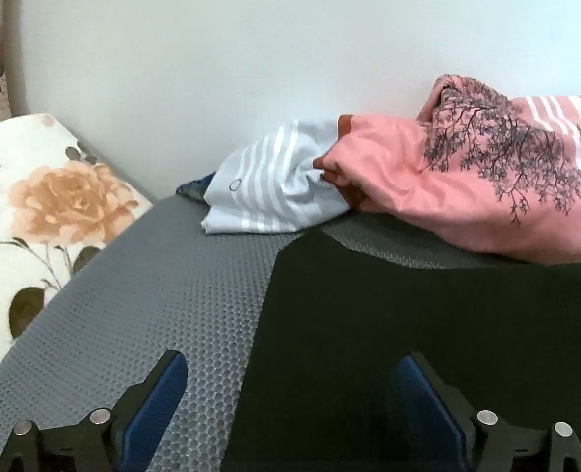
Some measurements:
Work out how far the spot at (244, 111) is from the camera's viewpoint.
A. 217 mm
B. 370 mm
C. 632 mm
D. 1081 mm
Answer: B.
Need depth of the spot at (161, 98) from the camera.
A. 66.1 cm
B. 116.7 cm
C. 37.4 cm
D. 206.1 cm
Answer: C.
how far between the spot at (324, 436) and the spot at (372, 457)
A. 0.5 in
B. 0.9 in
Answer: B.
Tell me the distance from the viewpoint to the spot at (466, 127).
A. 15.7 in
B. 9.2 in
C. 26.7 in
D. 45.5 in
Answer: B.
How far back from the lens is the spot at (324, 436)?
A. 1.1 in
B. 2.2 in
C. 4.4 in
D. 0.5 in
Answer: C.
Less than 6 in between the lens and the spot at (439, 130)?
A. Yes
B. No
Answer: B.
